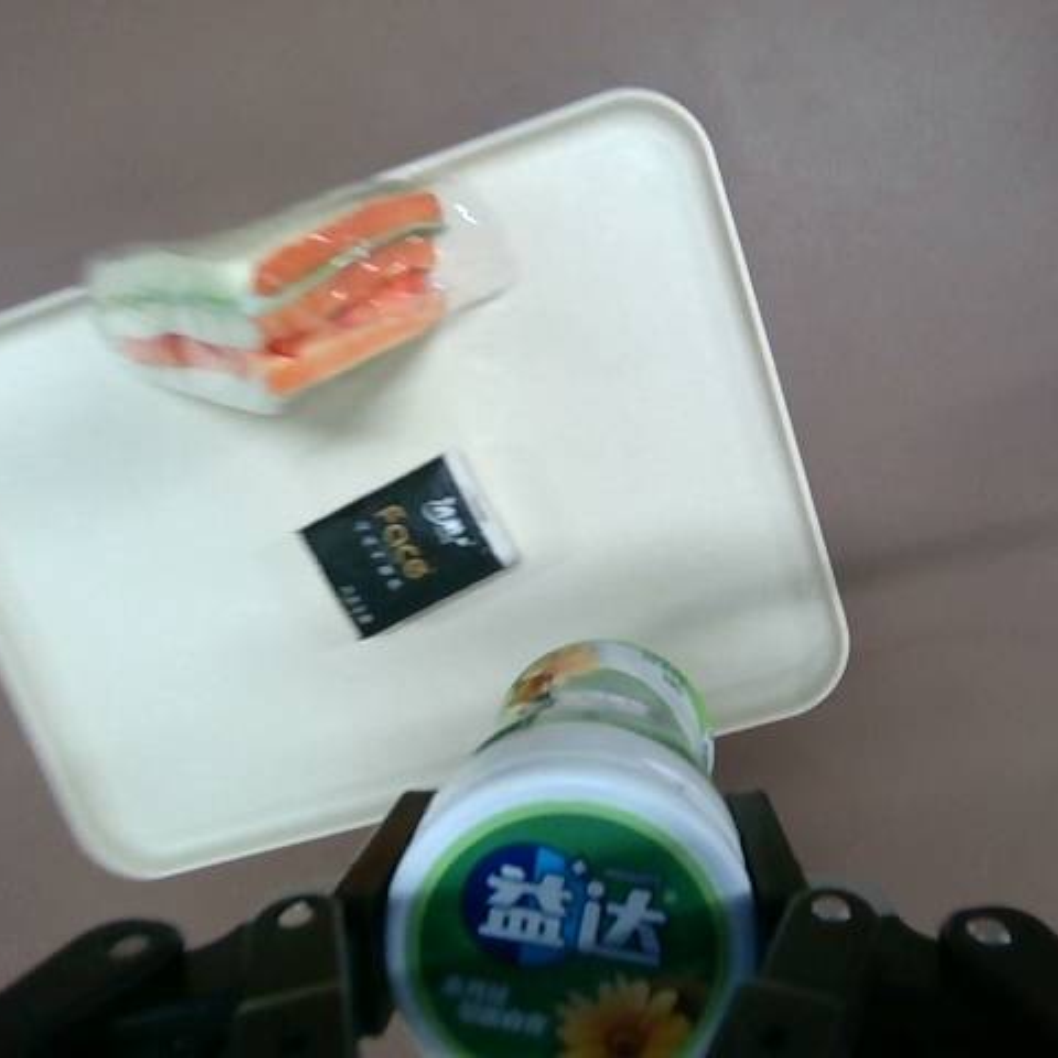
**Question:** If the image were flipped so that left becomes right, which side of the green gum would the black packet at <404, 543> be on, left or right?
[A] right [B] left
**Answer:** A

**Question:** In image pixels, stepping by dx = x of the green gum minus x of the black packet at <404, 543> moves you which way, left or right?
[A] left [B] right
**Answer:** B

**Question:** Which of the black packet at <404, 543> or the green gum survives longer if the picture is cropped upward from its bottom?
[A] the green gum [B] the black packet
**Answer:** B

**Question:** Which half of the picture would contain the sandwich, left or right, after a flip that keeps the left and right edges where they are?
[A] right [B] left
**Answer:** B

